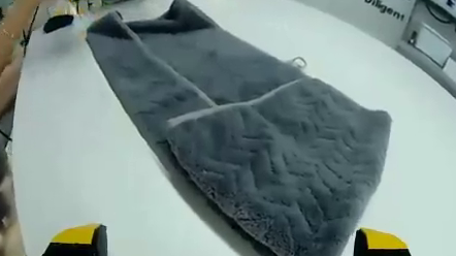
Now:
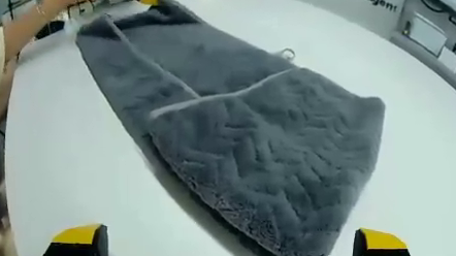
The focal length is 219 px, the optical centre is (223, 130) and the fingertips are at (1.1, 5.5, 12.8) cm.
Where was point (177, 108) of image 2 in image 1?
[194, 116]
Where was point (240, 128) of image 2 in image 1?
[256, 139]
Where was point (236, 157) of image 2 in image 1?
[253, 168]
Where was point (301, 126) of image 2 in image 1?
[313, 138]
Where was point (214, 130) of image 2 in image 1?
[231, 141]
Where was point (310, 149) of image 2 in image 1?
[321, 161]
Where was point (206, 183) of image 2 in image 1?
[226, 194]
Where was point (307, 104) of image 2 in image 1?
[319, 116]
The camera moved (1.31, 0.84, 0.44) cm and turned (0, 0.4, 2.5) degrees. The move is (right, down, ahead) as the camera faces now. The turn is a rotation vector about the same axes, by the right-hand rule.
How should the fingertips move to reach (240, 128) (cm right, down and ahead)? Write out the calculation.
Match in image 1: (256, 139)
Lens distortion: small
Without the rotation = (256, 139) rotated by (0, -0.4, -2.5) degrees = (255, 138)
Parallax in x = 255 - 240 = 15 px
Pixels from centre = 255 - 223 = 32 px
Depth = (focal length * move right - pixels from centre * move ahead) / parallax = (219 * 1.31 - 32 * 0.44) / 15 = (286.89 - 14.08) / 15 = 272.81 / 15 = 18.2 cm
Right of the camera = (x - centre x) * depth / focal length = (240 - 223) * 18.2 / 219 = 1.4 cm
Down from the camera = (y - centre y) * depth / focal length = (128 - 130) * 18.2 / 219 = -0.2 cm
From the fingertips = (right, down, depth) - fingertips = (1.4, -0.2, 18.2) - (1.1, 5.5, 12.8) = (0.3, -5.7, 5.4) cm
Between the fingers? no
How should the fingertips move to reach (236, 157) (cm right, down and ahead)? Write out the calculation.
Match in image 1: (253, 168)
Lens distortion: small
Without the rotation = (253, 168) rotated by (0, -0.4, -2.5) degrees = (253, 167)
Parallax in x = 253 - 236 = 17 px
Pixels from centre = 253 - 223 = 30 px
Depth = (focal length * move right - pixels from centre * move ahead) / parallax = (219 * 1.31 - 30 * 0.44) / 17 = (286.89 - 13.2) / 17 = 273.69 / 17 = 16.1 cm
Right of the camera = (x - centre x) * depth / focal length = (236 - 223) * 16.1 / 219 = 1.0 cm
Down from the camera = (y - centre y) * depth / focal length = (157 - 130) * 16.1 / 219 = 2.0 cm
From the fingertips = (right, down, depth) - fingertips = (1.0, 2.0, 16.1) - (1.1, 5.5, 12.8) = (-0.1, -3.5, 3.3) cm
Between the fingers? no
